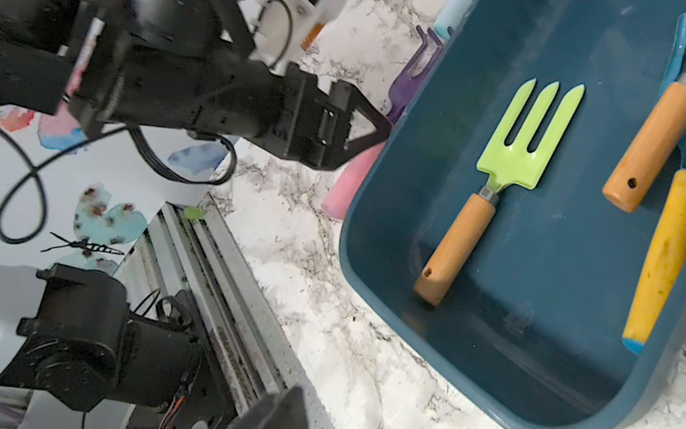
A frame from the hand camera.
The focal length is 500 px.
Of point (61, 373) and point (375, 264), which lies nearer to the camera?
Point (375, 264)
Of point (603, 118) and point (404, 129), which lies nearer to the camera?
Point (603, 118)
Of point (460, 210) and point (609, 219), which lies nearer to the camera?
Point (609, 219)
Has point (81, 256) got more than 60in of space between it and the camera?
No
